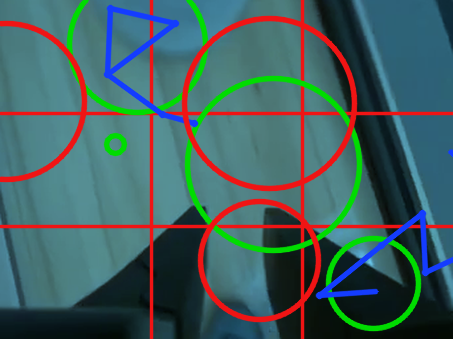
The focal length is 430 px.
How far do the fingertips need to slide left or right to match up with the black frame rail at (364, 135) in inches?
4.1 to the right
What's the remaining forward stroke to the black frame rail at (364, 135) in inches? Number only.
7.5
